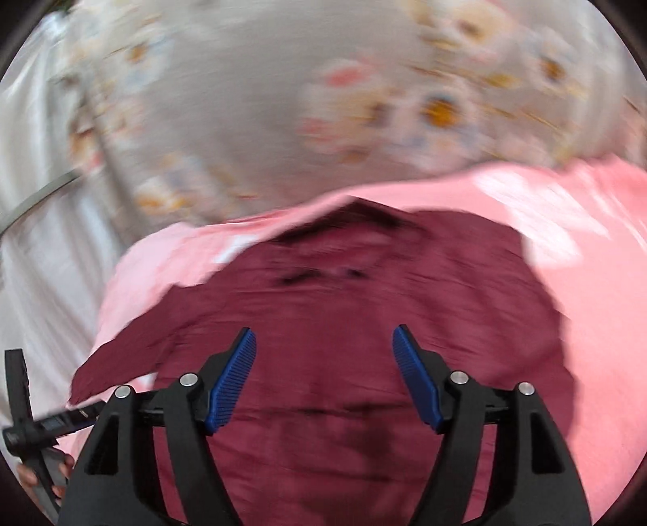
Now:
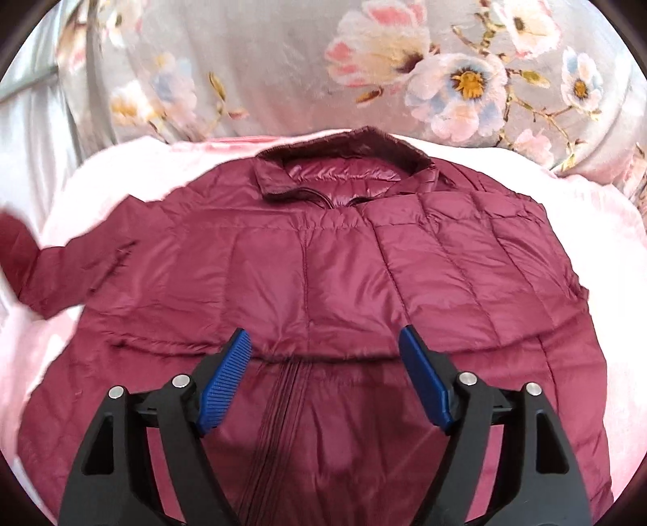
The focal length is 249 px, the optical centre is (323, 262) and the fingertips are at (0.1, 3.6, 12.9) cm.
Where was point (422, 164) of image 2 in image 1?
[404, 225]
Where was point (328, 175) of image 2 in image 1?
[328, 248]
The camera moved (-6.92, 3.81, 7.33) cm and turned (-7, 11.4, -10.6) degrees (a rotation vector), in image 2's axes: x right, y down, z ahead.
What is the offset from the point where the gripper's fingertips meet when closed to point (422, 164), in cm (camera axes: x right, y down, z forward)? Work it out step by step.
In image 1: (404, 225)
Lens distortion: too large to triangulate
Depth ~ 26.5 cm
Right of the camera ~ 11.9 cm
Down from the camera ~ -11.8 cm
Offset = (right, down, depth) - fingertips = (11.9, -11.8, 26.5) - (0.1, 3.6, 12.9) = (11.8, -15.4, 13.6) cm
Would closing now pinch that exact spot? no
